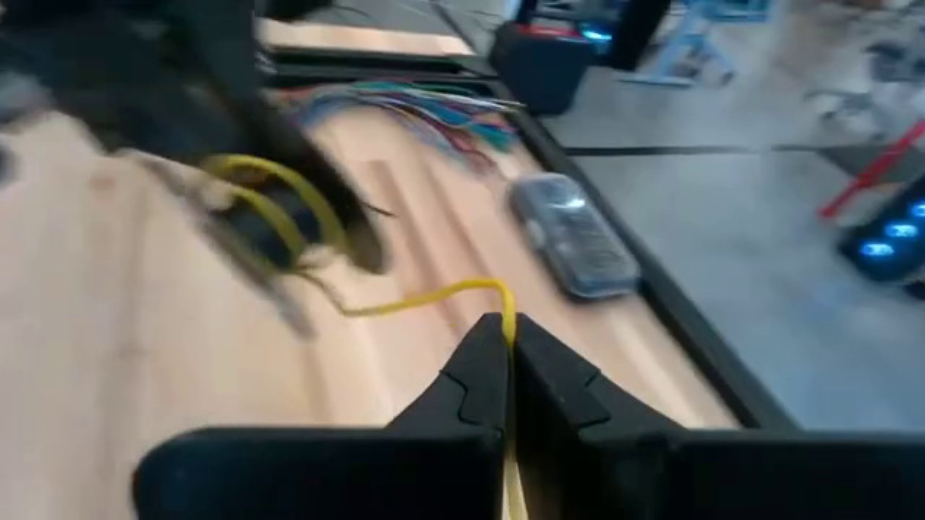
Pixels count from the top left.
the small grey case at (574, 236) - width	7.7 centimetres
the small grey case at (574, 236) length estimate	15.2 centimetres
distance from camera to the small grey case at (574, 236)	43.8 centimetres
